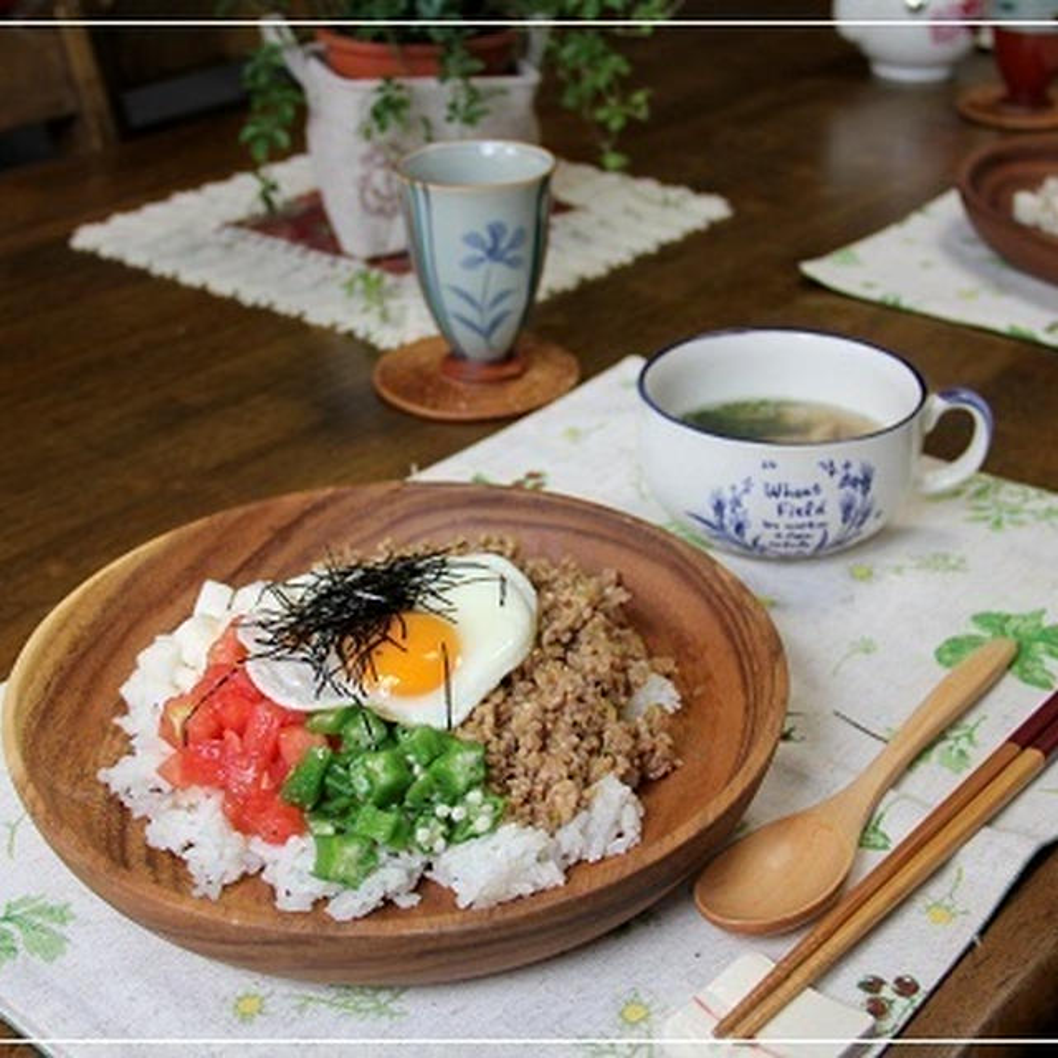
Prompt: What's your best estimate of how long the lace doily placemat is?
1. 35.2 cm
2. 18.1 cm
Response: 1

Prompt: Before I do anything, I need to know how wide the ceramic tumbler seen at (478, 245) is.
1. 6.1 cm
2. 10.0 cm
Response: 1

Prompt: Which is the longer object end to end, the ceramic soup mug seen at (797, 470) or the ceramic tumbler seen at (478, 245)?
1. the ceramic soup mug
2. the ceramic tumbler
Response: 1

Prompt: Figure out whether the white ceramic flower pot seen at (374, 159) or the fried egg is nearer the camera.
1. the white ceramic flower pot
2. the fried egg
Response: 2

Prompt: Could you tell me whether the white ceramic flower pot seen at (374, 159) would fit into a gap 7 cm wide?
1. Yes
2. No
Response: 2

